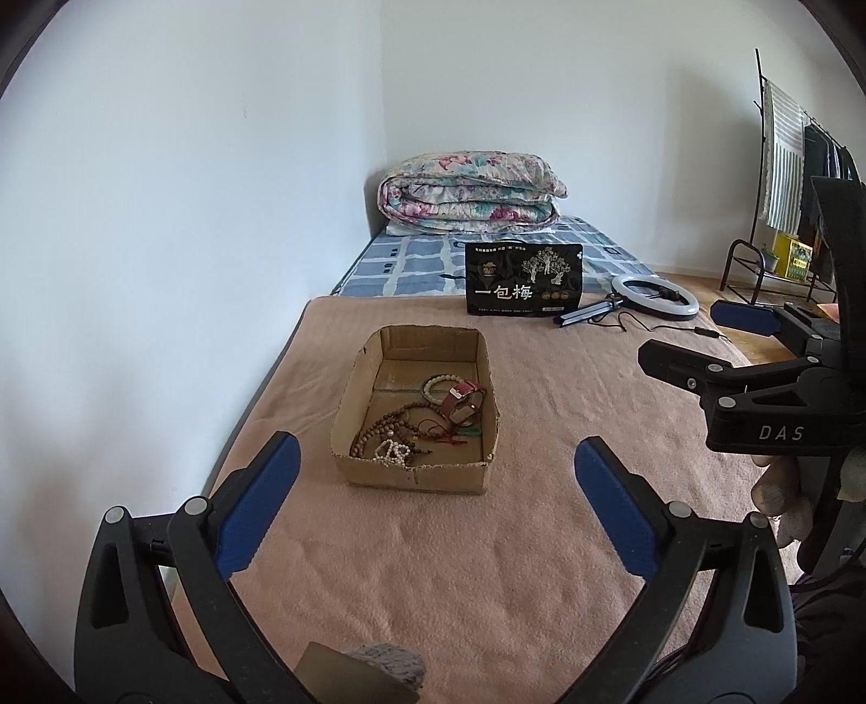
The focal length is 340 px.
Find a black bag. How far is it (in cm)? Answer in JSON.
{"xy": [523, 279], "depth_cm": 62.6}
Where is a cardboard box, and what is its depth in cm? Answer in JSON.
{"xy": [415, 473], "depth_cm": 30.6}
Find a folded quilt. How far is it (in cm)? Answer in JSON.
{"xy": [471, 187], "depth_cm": 117.5}
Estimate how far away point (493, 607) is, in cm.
22.6
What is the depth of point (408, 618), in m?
0.221
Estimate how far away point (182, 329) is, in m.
0.327
